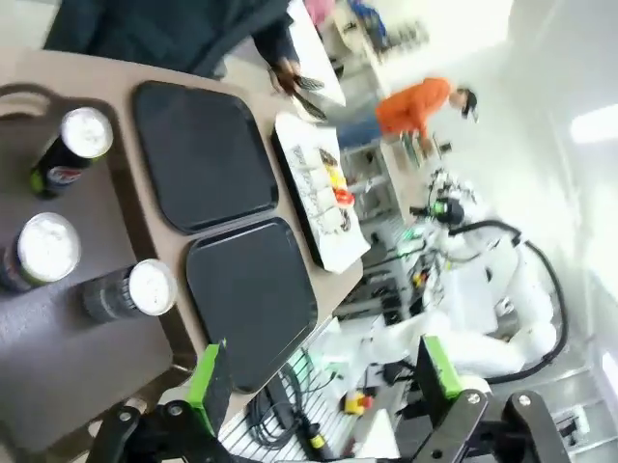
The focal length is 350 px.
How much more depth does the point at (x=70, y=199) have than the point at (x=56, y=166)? ~8.0 centimetres.
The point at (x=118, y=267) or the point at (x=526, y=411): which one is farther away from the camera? The point at (x=118, y=267).
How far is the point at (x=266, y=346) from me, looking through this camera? ~59.9 centimetres.
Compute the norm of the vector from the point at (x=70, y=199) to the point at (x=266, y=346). ~40.4 centimetres.
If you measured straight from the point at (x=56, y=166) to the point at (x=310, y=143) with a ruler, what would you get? ~67.1 centimetres.
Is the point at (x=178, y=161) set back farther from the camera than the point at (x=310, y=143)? No.
